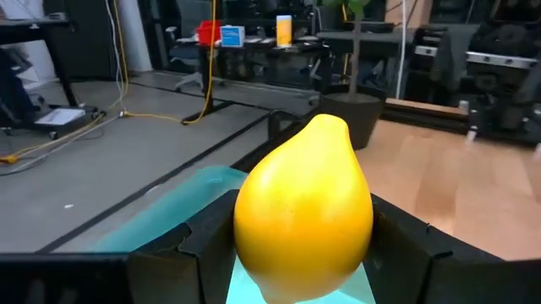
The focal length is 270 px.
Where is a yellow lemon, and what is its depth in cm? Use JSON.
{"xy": [303, 216], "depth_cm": 7.4}
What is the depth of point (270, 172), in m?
0.081
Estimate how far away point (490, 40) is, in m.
0.304
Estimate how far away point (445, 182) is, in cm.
42.1
